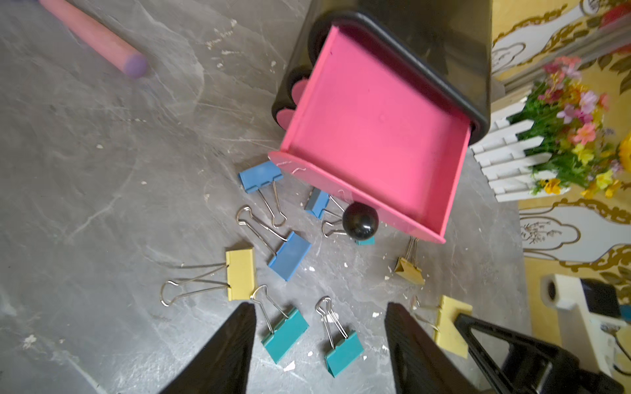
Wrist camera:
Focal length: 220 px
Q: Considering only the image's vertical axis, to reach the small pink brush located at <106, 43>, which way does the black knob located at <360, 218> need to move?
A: up
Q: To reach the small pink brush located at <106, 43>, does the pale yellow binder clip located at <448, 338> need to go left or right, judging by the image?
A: left
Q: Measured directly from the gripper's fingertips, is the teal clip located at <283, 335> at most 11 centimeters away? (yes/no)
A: no
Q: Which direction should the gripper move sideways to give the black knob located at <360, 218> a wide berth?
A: left
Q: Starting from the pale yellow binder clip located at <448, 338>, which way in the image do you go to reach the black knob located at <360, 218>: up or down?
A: up
